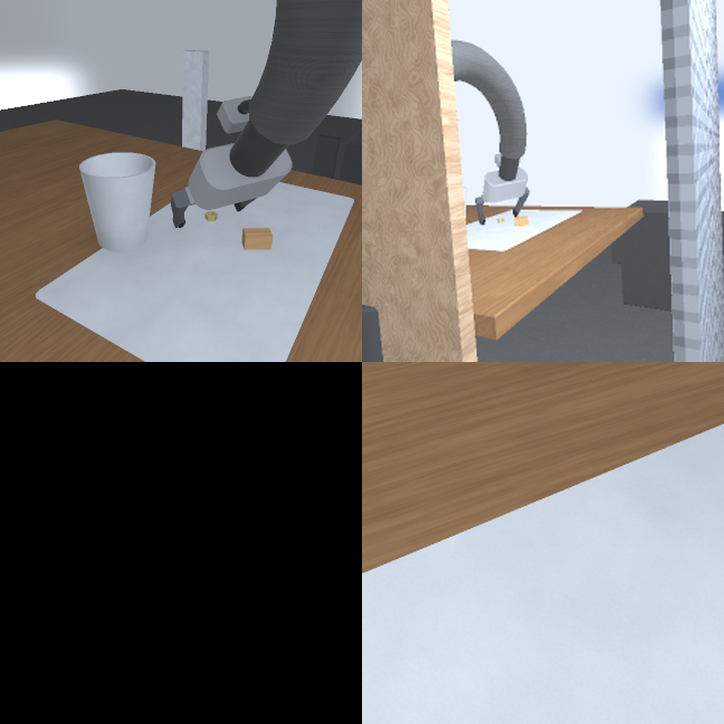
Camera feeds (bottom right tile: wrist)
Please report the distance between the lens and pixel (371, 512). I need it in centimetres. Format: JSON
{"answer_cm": 21.0}
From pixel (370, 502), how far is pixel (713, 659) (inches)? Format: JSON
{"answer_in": 4.9}
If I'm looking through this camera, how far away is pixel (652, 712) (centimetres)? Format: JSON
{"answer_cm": 17.0}
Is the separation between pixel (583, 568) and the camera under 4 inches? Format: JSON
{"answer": false}
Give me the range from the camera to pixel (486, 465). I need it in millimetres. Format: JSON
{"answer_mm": 229}
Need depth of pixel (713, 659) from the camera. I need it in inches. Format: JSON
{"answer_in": 7.2}
